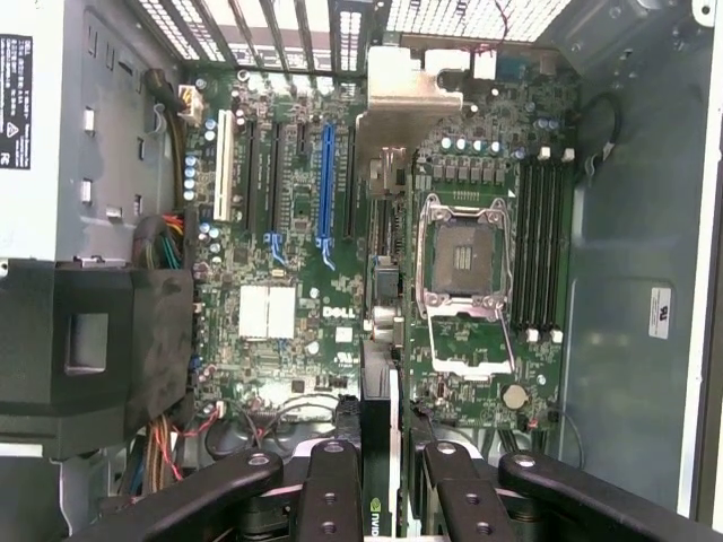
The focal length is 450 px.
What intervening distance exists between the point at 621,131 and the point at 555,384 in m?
0.207

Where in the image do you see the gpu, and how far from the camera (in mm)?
(377,412), 131 mm

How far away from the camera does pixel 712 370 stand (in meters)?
0.226

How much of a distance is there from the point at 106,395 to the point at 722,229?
33.5cm

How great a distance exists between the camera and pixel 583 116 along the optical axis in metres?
0.360

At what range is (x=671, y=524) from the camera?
0.248 ft

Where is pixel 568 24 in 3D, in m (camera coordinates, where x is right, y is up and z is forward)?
(0.139, 0.169, 0.294)

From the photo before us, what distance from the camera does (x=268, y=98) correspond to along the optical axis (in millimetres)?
360

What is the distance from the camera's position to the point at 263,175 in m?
0.362

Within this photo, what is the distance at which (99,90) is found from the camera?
0.815ft

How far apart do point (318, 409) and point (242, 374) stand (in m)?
0.069

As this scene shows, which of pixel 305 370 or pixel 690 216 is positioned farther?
pixel 305 370

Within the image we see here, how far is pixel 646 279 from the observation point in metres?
0.278

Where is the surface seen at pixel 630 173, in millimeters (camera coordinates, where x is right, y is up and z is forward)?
(184, 70, 300)

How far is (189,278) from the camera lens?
330 mm

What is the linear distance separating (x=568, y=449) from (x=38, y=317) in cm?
37.7

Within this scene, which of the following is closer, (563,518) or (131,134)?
(563,518)

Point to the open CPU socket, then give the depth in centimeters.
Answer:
(464, 254), 36.9 centimeters

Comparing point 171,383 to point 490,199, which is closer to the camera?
point 171,383
